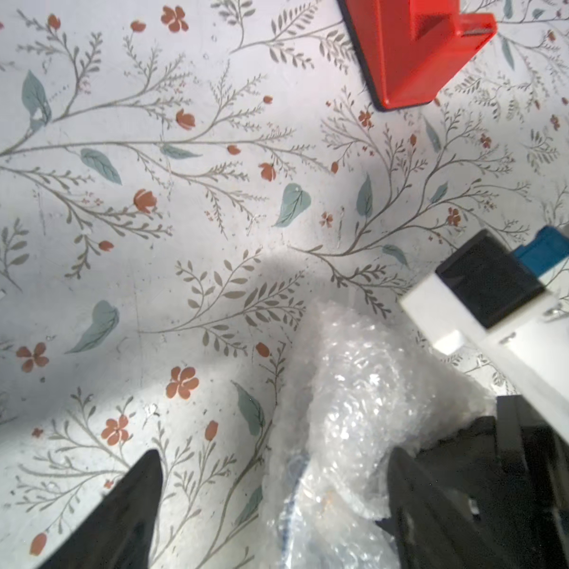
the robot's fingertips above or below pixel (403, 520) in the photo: above
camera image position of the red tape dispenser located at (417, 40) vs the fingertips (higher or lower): higher
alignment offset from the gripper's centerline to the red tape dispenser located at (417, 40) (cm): 9 right and 13 up
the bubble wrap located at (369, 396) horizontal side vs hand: right
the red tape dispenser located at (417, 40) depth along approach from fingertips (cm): 19
